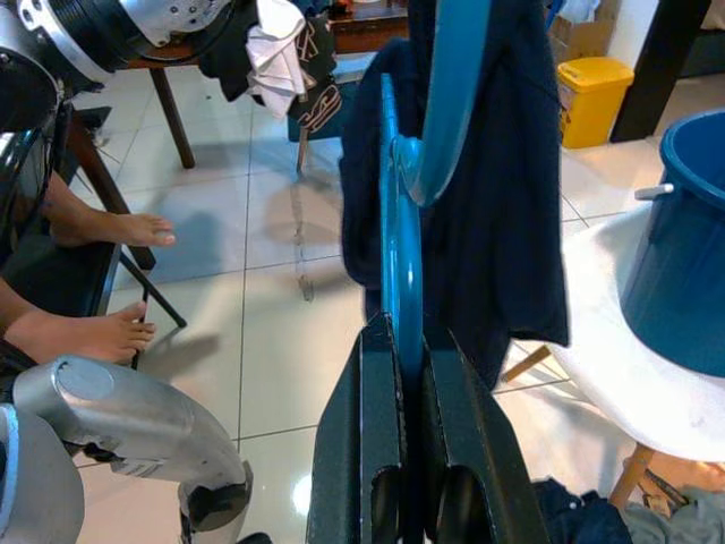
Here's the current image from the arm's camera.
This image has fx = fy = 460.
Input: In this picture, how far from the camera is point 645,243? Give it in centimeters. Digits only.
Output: 70
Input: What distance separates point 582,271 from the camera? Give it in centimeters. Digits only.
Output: 80
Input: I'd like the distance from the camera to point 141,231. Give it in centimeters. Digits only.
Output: 103
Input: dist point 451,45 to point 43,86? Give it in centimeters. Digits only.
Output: 34
